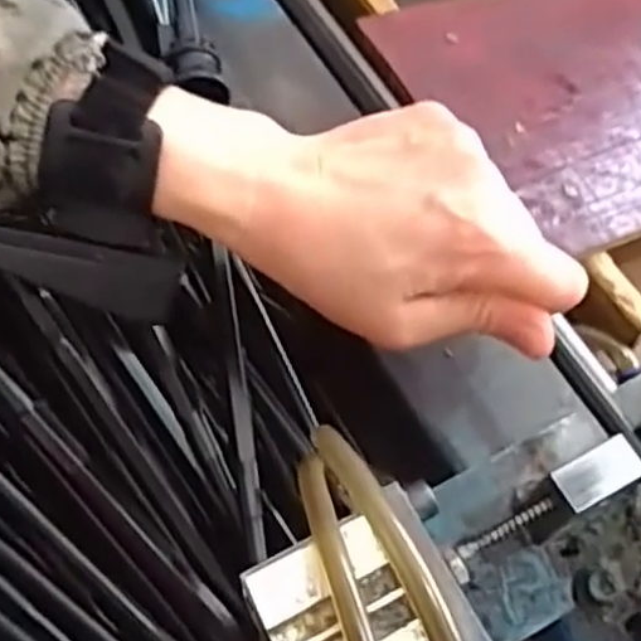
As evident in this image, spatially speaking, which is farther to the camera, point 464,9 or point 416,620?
point 464,9

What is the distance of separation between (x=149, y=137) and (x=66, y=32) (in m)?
0.04

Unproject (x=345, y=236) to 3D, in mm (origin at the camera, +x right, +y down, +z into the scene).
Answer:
(8, -27, 279)

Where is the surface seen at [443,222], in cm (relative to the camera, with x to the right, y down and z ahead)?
(4.1, -3.2, 28.0)

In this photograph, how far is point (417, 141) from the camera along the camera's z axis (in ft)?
0.98

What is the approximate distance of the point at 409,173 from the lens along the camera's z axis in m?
0.29

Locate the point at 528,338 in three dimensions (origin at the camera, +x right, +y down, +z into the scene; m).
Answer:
(0.072, 0.006, 0.295)

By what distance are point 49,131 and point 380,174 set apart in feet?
0.35

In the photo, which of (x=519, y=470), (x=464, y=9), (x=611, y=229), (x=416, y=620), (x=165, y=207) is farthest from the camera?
(x=464, y=9)

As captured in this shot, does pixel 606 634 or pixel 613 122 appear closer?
pixel 606 634

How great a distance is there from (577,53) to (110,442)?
12.50 inches

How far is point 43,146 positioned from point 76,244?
4.2cm

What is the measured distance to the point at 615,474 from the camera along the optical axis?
269 mm

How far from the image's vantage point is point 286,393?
1.270 ft

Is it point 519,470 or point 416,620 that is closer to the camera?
point 416,620

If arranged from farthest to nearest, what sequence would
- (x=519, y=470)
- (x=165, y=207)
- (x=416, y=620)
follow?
(x=519, y=470)
(x=165, y=207)
(x=416, y=620)

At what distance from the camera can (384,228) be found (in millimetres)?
280

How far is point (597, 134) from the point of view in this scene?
1.415 feet

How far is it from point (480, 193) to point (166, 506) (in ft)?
0.58

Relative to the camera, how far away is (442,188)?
28.7 centimetres

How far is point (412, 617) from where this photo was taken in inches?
9.29

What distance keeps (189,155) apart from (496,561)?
0.17m

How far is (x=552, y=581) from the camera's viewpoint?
11.70 inches
